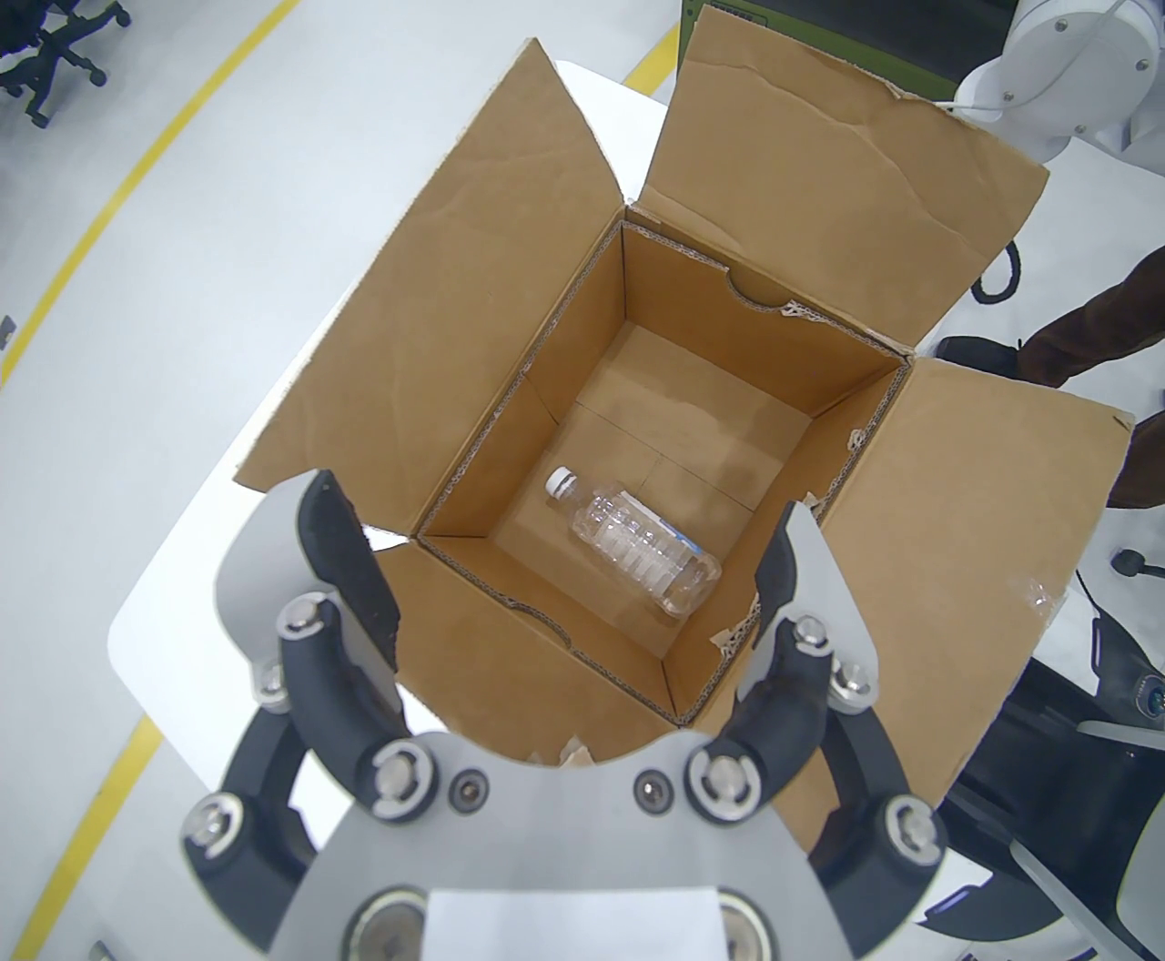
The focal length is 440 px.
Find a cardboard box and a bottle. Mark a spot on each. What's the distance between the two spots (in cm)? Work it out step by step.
Cardboard box: pixel (705, 345), depth ≈ 43.3 cm
Bottle: pixel (653, 555), depth ≈ 40.1 cm
Offset in the image plane ≈ 21.3 cm
Depth offset = 43.3 - 40.1 = 3.2 cm
Straight-line distance = sqrt(offset in the image plane^2 + depth offset^2) = sqrt(21.3^2 + 3.2^2) = 21.5 cm
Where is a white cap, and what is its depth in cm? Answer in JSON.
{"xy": [560, 475], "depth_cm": 42.7}
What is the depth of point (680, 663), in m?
0.37
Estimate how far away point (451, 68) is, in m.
1.34
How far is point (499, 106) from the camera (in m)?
0.24
